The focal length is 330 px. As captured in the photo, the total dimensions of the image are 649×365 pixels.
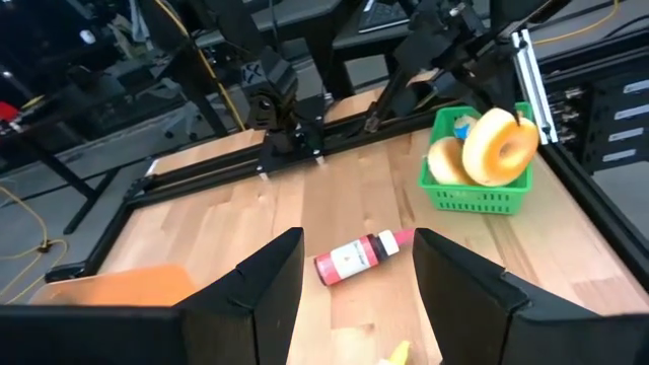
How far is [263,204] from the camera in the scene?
54.8 cm

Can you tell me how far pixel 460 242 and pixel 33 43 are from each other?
416.8 centimetres

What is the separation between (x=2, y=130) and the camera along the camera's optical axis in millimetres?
2008

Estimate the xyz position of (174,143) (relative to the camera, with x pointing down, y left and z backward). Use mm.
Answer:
(-392, 1412, -3025)

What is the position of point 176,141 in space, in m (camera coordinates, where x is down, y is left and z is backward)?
(-0.411, 1.394, -3.025)

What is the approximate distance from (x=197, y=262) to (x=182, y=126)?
3080mm

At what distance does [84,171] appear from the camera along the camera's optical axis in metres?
3.26

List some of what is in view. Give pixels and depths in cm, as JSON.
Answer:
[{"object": "green basket", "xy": [482, 192], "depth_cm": 36.2}, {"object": "red bottle", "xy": [354, 258], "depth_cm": 37.1}]

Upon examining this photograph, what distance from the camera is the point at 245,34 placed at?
0.47 meters

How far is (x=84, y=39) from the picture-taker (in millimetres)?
3036

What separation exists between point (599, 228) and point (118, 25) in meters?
3.19

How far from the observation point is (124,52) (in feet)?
8.57

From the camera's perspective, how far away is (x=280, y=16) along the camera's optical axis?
2.627 feet

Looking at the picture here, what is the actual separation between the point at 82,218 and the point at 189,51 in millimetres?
1590

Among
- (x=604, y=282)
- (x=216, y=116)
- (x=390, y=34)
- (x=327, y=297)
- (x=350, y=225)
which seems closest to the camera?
(x=604, y=282)

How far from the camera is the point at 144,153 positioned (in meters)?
3.08

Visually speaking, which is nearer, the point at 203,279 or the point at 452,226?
the point at 452,226

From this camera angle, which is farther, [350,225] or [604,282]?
[350,225]
